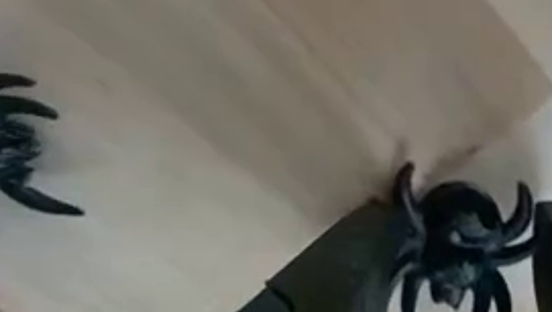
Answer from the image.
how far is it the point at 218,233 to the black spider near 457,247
Approx. 1.5 inches.

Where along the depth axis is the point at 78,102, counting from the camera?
Approx. 3.8 inches.

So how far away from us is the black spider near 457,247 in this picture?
Approx. 4.1 inches.

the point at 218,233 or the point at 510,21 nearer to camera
The point at 510,21.

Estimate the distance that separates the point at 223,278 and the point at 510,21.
Approx. 2.4 inches.

